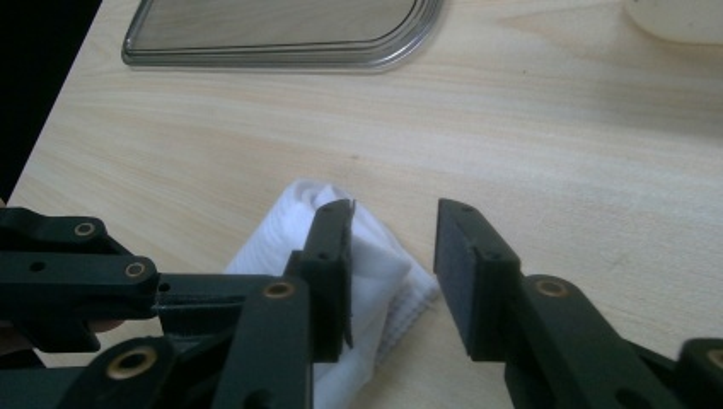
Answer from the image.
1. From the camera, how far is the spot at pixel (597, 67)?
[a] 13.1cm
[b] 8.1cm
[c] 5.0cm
[a] 13.1cm
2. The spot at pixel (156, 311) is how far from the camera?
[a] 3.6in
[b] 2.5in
[a] 3.6in
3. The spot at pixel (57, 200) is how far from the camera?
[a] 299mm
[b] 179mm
[a] 299mm
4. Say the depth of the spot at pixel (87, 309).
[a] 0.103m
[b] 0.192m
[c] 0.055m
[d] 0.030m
[a] 0.103m
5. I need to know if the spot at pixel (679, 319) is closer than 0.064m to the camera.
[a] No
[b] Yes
[a] No
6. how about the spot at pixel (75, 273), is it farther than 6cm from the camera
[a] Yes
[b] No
[a] Yes
